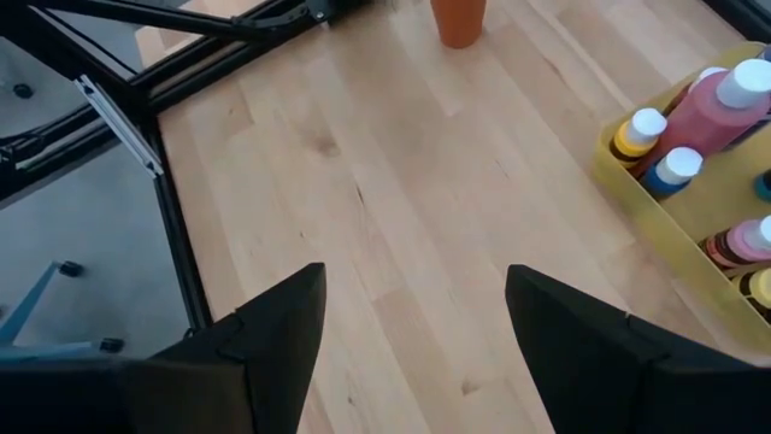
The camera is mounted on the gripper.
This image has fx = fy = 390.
<question>Robot self-check: advance 50 centimetres in gripper direction; still short of the white cap near (x=745, y=84)? True or false?</question>
<answer>false</answer>
<question>Is the shallow yellow plastic bin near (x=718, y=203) within a radius of 30 centimetres around the gripper fingertips? True or false?</question>
<answer>false</answer>
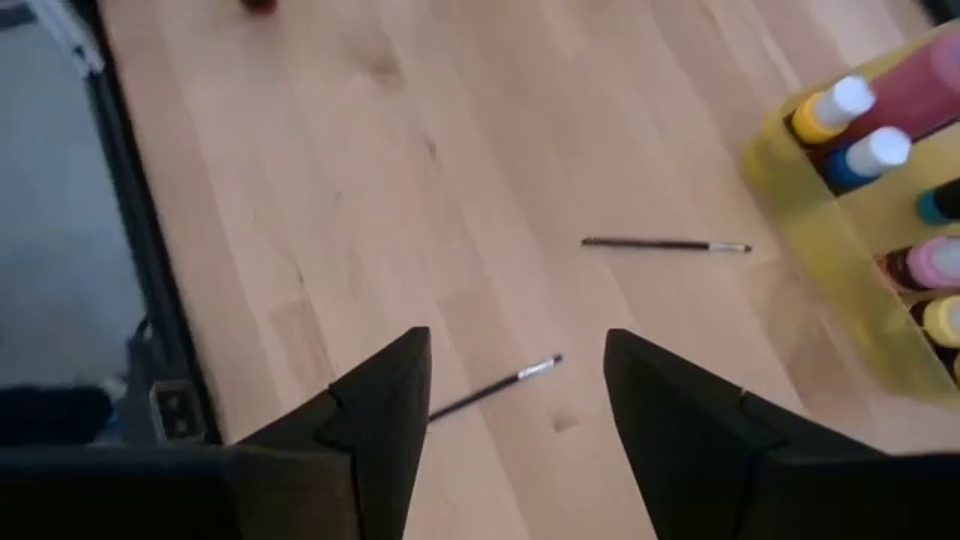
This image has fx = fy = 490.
<question>Robot self-check: advance 11 centimetres in gripper direction; still short of the pink-banded bottle? True or false?</question>
<answer>true</answer>
